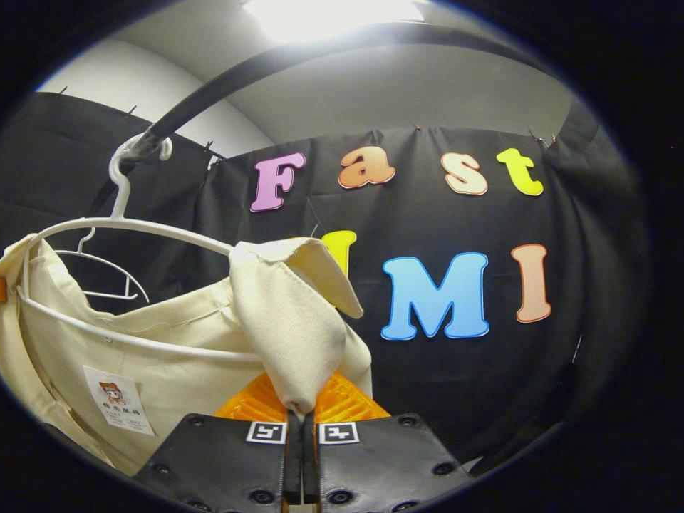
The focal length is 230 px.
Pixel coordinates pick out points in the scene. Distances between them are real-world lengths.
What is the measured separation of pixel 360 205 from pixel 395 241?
197 millimetres

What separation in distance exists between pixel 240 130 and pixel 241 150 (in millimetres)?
284

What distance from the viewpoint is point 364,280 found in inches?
27.88

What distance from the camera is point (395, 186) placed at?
31.01 inches

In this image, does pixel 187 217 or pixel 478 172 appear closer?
pixel 478 172

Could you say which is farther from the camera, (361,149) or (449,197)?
(361,149)

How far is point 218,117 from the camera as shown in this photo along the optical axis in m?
1.444

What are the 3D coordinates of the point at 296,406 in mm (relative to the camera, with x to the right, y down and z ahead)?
(-17, 76, 80)

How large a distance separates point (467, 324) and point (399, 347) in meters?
0.229

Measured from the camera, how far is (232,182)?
3.250 ft

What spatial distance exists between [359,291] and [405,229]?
0.908 ft

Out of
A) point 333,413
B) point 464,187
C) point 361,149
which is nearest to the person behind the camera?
point 333,413

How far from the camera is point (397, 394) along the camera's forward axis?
570 mm

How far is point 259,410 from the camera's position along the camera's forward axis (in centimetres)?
7.4

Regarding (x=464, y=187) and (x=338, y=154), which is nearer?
(x=464, y=187)

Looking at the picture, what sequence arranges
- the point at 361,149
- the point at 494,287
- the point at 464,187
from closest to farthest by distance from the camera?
1. the point at 494,287
2. the point at 464,187
3. the point at 361,149

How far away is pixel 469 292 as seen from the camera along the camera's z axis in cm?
62.4

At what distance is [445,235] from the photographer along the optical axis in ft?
2.280

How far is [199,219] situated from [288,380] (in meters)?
1.077

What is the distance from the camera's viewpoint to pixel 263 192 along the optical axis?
0.918m

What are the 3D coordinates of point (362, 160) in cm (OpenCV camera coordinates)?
(9.7, -44.2, 85.8)

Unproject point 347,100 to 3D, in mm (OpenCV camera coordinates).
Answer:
(130, -1609, 1624)

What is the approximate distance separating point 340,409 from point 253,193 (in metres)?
1.018
